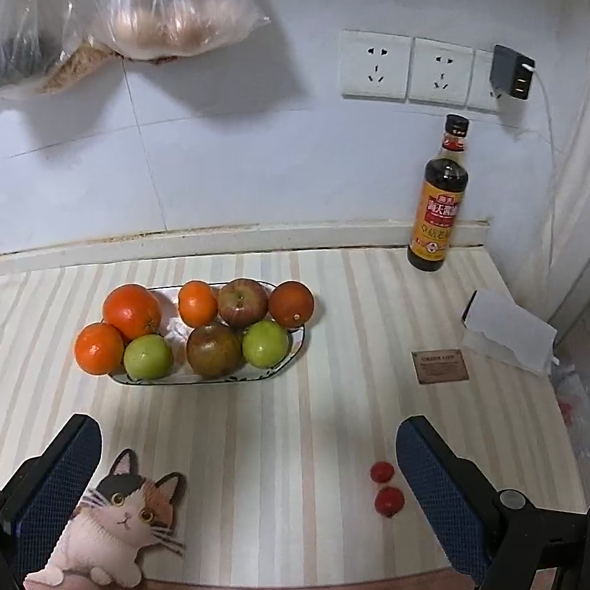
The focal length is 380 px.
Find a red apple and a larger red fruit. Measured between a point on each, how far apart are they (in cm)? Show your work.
Red apple: pixel (241, 298), depth: about 45.6 cm
Larger red fruit: pixel (131, 309), depth: about 45.1 cm
Gap in the image plane: about 13.5 cm
Depth gap = 45.6 - 45.1 = 0.5 cm
Distance = sqrt(gap in the image plane^2 + depth gap^2) = sqrt(13.5^2 + 0.5^2) = 13.5 cm
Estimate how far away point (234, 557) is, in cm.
32.7
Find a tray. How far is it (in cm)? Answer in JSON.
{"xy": [176, 331], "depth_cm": 50.6}
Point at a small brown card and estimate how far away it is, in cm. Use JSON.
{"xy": [439, 365], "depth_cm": 44.4}
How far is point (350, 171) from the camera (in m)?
0.50
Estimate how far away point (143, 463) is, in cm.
39.9
